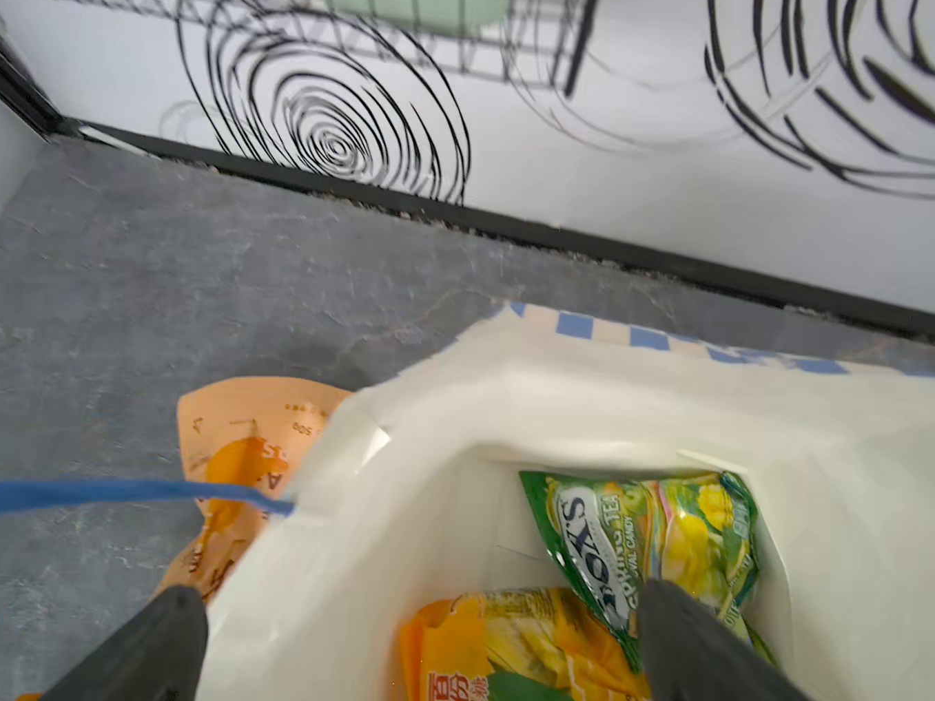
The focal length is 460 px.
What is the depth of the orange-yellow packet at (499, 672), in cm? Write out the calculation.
Actual size ~ 13.7 cm
Opposite edges: (401, 672), (631, 672)
Apparent size = 631 - 401 = 230 px
Distance from the camera = focal length * actual size / apparent size = 460 * 13.7 / 230 = 27.4 cm
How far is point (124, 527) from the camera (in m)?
0.406
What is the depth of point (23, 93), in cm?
58.8
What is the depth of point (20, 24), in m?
0.517
